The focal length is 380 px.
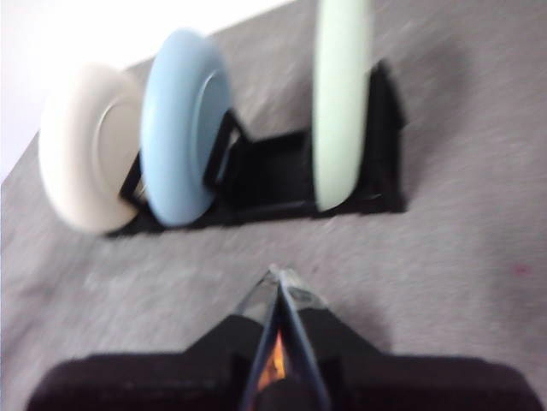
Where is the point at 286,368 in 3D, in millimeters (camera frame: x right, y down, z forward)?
(3, 82, 193)

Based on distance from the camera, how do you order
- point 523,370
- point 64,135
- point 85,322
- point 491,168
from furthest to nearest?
point 85,322 → point 64,135 → point 491,168 → point 523,370

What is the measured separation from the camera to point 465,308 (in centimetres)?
27.6

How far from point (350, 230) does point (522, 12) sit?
0.30m

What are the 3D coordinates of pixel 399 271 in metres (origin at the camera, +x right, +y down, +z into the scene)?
(0.097, 0.055, 0.313)

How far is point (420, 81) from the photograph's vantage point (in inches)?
16.42

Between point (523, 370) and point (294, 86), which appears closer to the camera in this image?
point (523, 370)

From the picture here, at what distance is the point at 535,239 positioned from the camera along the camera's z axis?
27.9 centimetres

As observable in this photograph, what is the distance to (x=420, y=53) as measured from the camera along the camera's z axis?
44.1 centimetres

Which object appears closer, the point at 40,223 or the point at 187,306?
the point at 187,306

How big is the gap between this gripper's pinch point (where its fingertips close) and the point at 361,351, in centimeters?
5.6

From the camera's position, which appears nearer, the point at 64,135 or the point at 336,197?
the point at 336,197

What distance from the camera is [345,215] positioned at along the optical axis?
1.209 ft

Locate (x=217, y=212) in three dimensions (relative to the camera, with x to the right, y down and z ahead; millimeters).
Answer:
(-68, 9, 416)

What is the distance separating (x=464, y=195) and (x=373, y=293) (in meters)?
0.11

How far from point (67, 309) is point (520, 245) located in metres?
0.49

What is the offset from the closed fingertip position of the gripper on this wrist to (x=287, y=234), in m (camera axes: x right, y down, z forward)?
(0.007, 0.004, 0.255)

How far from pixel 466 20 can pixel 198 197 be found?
357 mm

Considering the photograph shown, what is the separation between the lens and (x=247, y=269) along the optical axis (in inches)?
15.22

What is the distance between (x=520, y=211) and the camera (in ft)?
0.97

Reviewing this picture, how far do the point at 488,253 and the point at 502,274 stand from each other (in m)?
0.02

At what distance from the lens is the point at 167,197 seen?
0.33 m

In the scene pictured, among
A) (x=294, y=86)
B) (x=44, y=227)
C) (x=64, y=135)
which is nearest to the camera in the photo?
(x=64, y=135)

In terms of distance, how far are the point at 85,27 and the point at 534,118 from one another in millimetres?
852

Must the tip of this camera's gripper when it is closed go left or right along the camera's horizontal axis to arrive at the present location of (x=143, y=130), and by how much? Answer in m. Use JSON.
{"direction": "left", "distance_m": 0.105}

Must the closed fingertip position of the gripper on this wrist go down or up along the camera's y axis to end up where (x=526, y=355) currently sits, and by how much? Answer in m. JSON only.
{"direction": "down", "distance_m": 0.070}

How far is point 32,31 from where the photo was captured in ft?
2.81
